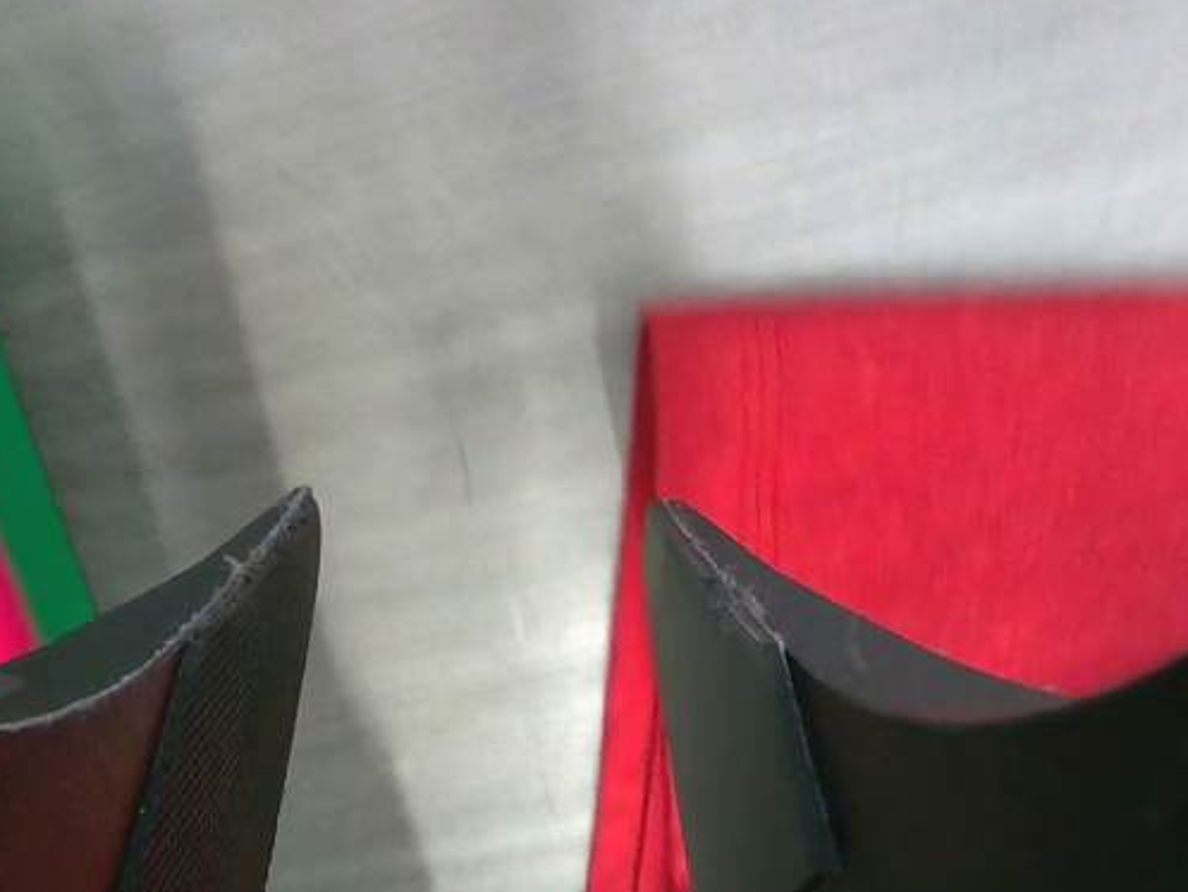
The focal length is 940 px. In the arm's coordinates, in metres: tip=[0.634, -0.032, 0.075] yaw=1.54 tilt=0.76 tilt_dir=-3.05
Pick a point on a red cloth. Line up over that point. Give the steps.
Red cloth: at (1019, 477)
Spot straight below the gripper: (519, 453)
Offset right in the image ≈ 0.103 m
Offset up in the image ≈ -0.003 m
Image right, in the arm's axes = (cos(yaw), sin(yaw)) = (cos(1.54), sin(1.54)) = (0.031, 1.000)
Image up, in the arm's axes = (-sin(yaw), cos(yaw)) = (-1.000, 0.031)
Move = offset right × image right + offset up × image up = 0.103 × (0.031, 1.000) + (-0.003) × (-1.000, 0.031) = (0.006, 0.103) m
Goal = tip + move = (0.634, -0.032) + (0.006, 0.103) = (0.640, 0.071) m
Distance to move = √(0.006² + 0.103²) = 0.103 m
Lined up already (within 0.02 m)? 0.103 ≥ 0.02, so no
